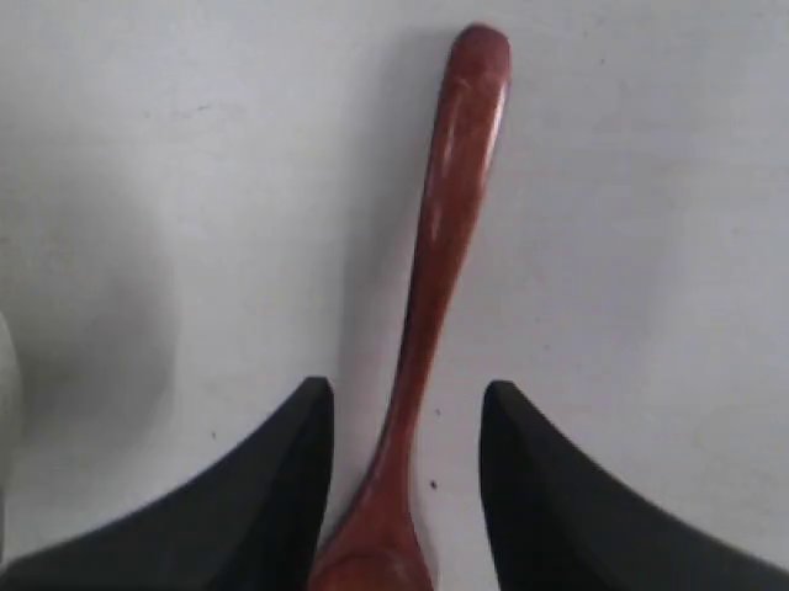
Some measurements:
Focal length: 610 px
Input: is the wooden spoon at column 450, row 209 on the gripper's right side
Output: Yes.
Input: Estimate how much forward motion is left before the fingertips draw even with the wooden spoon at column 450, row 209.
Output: 0.04 m.
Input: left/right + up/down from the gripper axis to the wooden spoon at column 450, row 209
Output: Right: 0.01 m; up: 0.04 m.
